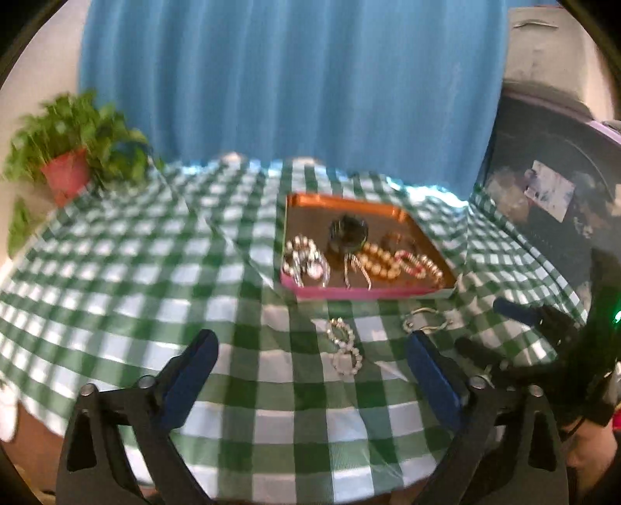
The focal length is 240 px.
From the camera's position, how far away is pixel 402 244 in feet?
1.288

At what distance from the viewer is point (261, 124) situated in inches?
20.15

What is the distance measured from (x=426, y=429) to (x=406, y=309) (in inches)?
5.71

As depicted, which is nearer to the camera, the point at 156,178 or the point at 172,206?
the point at 172,206

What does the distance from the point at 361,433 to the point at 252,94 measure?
66.0 centimetres

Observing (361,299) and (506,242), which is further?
(506,242)

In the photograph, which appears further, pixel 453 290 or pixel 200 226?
pixel 200 226

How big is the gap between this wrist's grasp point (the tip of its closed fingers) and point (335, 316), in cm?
12.6

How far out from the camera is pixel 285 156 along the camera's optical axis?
1.950ft

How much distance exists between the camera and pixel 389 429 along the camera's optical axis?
6.32 inches

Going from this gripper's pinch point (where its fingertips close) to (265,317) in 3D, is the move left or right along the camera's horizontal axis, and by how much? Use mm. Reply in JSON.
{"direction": "left", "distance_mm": 46}

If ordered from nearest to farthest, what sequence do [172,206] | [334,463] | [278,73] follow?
[334,463], [172,206], [278,73]

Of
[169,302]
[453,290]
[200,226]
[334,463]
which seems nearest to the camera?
[334,463]

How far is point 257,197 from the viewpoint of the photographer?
1.462 ft

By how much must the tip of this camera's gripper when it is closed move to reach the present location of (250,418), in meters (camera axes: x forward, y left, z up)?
(0.026, 0.048, -0.089)

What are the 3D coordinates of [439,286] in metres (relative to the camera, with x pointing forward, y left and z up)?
(0.311, -0.186, -0.034)

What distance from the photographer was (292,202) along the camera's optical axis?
0.447 m

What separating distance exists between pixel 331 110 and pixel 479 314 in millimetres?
547

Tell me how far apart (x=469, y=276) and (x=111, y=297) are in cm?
52.7

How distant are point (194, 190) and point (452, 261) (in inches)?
20.47

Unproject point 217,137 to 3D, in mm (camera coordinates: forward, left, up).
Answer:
(539, 251, 334)

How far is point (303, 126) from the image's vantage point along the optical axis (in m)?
0.556

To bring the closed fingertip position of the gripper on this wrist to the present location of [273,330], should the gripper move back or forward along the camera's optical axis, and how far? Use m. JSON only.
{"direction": "forward", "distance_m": 0.095}

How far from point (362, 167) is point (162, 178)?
1.680 feet

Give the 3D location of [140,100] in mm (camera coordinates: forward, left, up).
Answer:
(387, 440, 419)

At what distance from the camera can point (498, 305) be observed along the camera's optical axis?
0.193 m

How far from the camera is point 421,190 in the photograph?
25.46 inches
